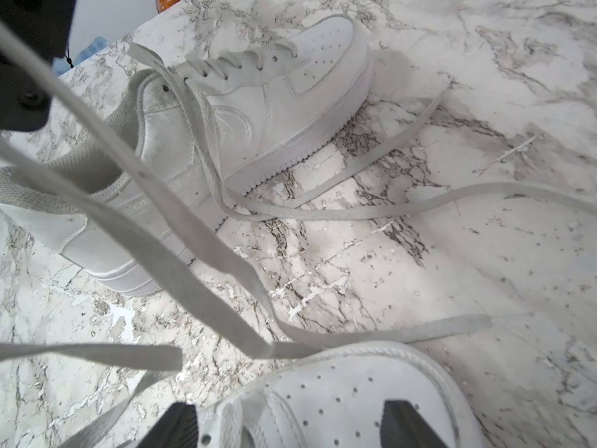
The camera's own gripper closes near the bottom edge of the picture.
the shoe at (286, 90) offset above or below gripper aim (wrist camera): 6.8 cm up.
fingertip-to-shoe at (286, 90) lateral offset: 0.2 cm right.
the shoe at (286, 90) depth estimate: 23.2 cm.
